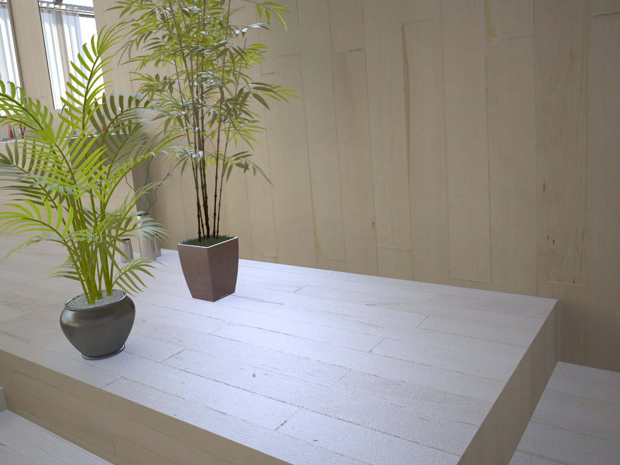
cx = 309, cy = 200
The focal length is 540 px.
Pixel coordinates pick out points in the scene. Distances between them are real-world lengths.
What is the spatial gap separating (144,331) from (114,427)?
0.49 metres

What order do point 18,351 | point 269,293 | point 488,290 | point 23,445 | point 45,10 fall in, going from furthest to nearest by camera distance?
point 45,10
point 269,293
point 488,290
point 18,351
point 23,445

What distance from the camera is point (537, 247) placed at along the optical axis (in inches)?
85.8

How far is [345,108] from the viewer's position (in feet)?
8.45

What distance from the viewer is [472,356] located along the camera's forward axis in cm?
174

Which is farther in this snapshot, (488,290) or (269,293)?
(269,293)

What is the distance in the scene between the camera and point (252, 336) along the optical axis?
2026mm

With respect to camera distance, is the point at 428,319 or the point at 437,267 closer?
the point at 428,319

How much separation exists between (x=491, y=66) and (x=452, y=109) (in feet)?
0.76

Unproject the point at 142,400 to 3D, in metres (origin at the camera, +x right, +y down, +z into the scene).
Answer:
(-0.51, 0.61, 1.62)

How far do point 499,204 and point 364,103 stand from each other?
2.51 ft

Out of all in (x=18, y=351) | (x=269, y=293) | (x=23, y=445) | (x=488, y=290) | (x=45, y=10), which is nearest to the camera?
(x=23, y=445)

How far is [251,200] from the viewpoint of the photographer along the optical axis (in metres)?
3.03

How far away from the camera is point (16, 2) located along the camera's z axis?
4043mm

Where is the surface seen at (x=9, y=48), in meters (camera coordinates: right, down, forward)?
(-2.33, -1.18, 4.16)

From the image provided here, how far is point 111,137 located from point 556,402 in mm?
1907

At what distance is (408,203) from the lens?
8.11 feet

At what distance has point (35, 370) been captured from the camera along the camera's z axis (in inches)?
76.8

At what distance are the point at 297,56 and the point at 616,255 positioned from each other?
1667 millimetres

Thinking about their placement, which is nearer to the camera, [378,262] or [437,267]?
[437,267]

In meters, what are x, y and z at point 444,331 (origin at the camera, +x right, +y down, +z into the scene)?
(0.49, 0.48, 1.94)

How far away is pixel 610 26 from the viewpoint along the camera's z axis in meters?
1.90

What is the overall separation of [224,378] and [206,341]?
0.33 meters
